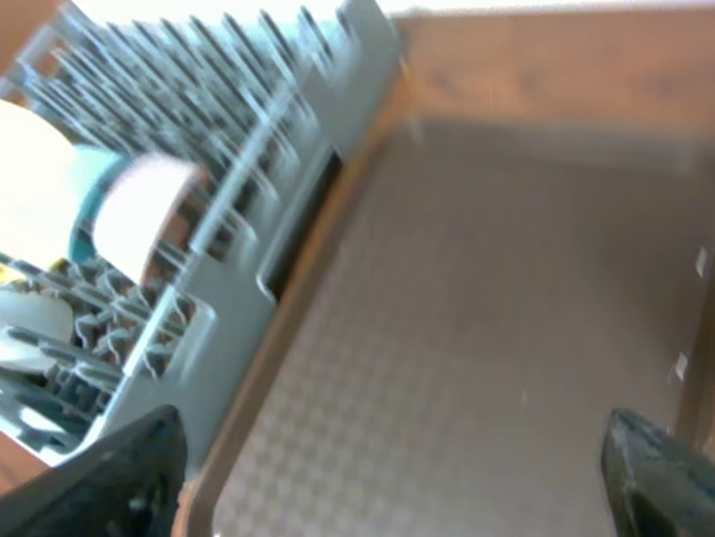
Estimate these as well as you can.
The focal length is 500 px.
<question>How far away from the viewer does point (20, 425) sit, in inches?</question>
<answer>14.4 in</answer>
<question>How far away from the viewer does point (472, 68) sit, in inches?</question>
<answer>18.7 in</answer>
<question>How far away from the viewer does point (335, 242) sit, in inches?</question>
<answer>17.4 in</answer>
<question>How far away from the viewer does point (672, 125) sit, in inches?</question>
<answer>14.1 in</answer>
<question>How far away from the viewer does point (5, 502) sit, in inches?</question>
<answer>2.6 in</answer>
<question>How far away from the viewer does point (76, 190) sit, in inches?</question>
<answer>17.7 in</answer>
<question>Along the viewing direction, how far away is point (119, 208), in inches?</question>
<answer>15.7 in</answer>
